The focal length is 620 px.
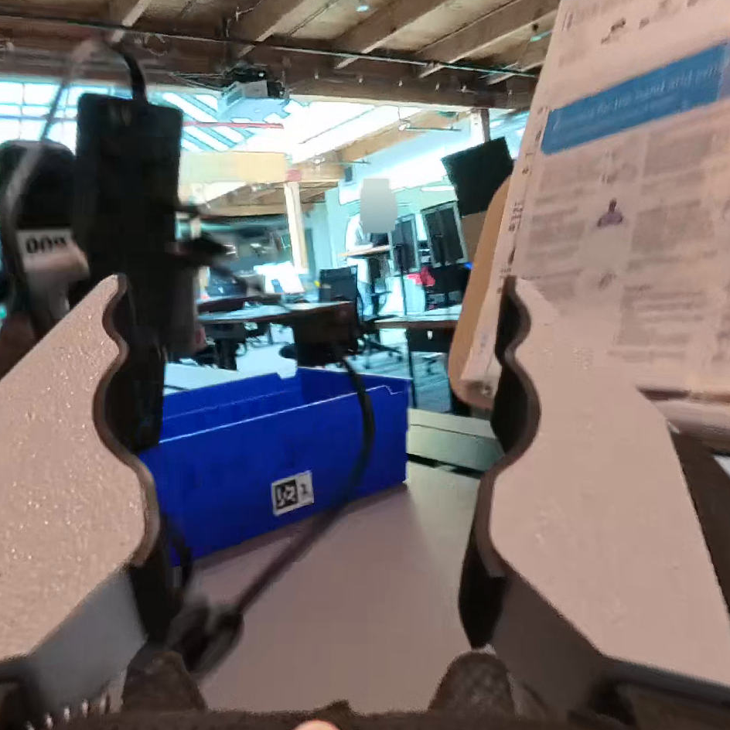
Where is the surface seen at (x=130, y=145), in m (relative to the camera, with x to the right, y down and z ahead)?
(-0.108, -0.102, 0.273)

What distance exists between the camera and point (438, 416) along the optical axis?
2.876ft

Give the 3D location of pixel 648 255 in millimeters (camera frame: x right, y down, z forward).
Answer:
(203, -82, 464)

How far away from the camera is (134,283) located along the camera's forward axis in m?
0.30

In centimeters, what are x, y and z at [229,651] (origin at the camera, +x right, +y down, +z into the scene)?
(-8.1, 16.7, 37.2)

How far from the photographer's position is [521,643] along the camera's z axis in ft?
0.24

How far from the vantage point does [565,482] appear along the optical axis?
0.08 metres

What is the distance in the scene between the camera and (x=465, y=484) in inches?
24.10

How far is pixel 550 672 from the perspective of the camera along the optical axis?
0.07 metres

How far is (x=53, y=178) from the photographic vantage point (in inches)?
14.12

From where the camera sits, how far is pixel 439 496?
0.58 metres

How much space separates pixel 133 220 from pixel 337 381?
444 mm

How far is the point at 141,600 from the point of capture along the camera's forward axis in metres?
0.07

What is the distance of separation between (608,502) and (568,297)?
1.474 ft
